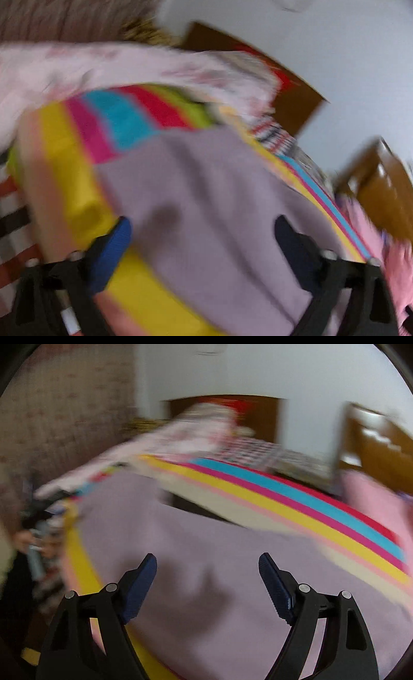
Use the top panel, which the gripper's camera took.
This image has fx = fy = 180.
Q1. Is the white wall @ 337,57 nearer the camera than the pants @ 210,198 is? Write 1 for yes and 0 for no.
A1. 0

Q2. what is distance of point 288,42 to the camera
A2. 117.3cm

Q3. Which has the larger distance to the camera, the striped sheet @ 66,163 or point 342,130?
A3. point 342,130

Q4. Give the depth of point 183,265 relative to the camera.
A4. 14.7cm

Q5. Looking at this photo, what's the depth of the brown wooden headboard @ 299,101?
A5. 131.4cm

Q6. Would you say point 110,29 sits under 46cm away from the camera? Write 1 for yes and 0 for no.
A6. 0

